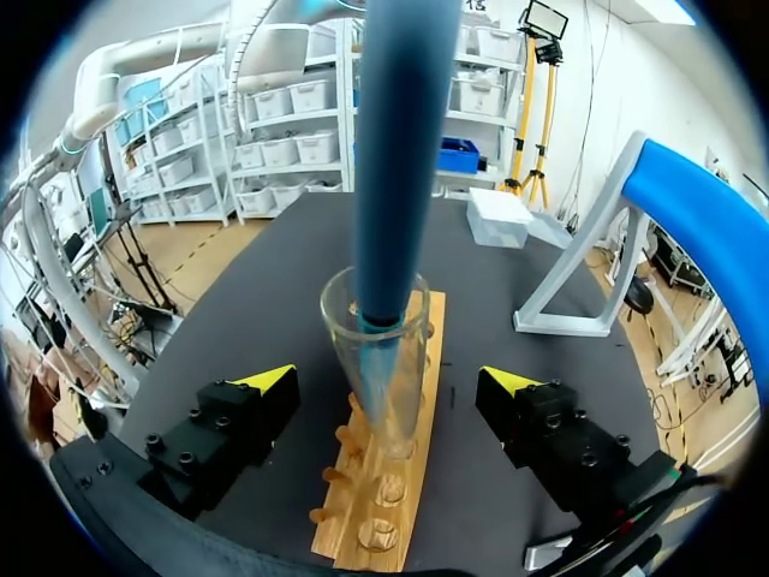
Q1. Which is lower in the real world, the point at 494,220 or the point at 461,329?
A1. the point at 461,329

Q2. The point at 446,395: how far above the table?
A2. 0.0 inches

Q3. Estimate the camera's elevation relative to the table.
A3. 9.3 inches

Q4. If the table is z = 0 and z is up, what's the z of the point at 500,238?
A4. 0.7 inches

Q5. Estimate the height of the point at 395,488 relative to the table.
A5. 3.3 inches

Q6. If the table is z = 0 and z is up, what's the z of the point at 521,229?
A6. 1.7 inches

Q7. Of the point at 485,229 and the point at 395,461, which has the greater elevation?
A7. the point at 395,461

